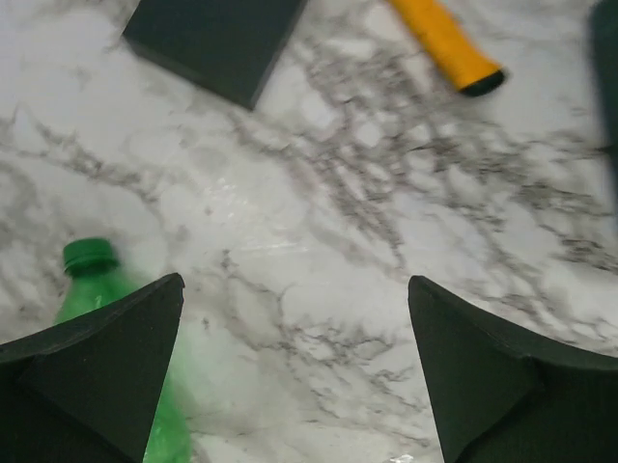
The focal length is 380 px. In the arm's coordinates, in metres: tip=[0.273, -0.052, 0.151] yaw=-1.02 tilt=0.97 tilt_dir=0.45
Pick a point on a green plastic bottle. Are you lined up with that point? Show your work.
Green plastic bottle: pixel (101, 284)
Where the gripper would land if it went straight down: (275, 276)
Offset right in the picture ~ -0.115 m
Offset up in the picture ~ -0.003 m
Picture right, in the arm's axes = (cos(yaw), sin(yaw)) = (cos(-1.02), sin(-1.02)) = (0.523, -0.852)
Picture up, in the arm's axes = (-sin(yaw), cos(yaw)) = (0.852, 0.523)
Move = offset right * picture right + offset up * picture up = -0.115 * (0.523, -0.852) + (-0.003) * (0.852, 0.523) = (-0.063, 0.096) m
Goal = tip + move = (0.273, -0.052) + (-0.063, 0.096) = (0.210, 0.044) m
Length of the move = sqrt((-0.063)**2 + 0.096**2) = 0.115 m
Lined up (within 0.02 m)? 0.115 >= 0.02, so no
